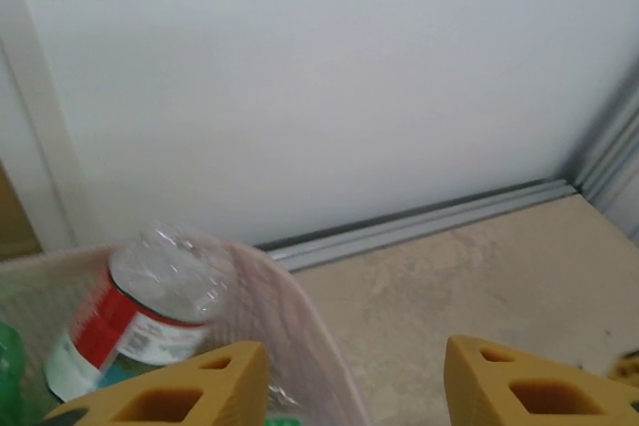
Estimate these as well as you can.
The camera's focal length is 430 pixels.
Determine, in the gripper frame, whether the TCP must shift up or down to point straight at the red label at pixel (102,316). down
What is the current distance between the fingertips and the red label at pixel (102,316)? 6.1 inches
